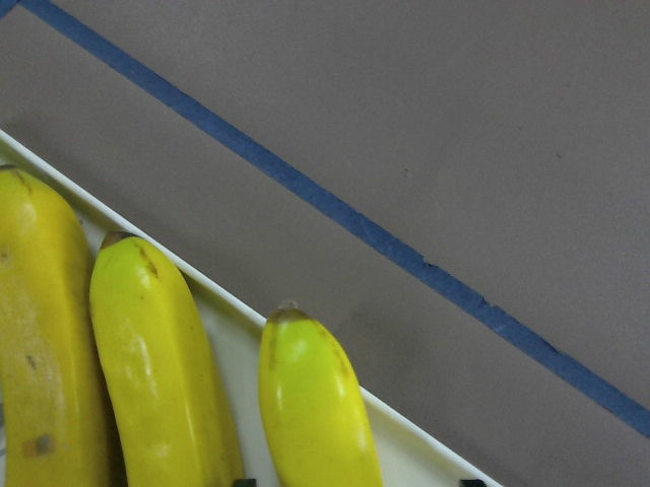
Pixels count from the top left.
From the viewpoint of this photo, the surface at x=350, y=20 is 9.0 inches away.
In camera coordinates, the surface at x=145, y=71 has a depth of 8.7 inches.
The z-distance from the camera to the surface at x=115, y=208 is 8.2 inches.
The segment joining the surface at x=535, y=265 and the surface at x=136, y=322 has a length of 6.4 inches.
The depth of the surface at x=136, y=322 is 6.3 inches.
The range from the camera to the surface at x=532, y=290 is 8.0 inches.
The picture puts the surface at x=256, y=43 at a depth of 8.9 inches.
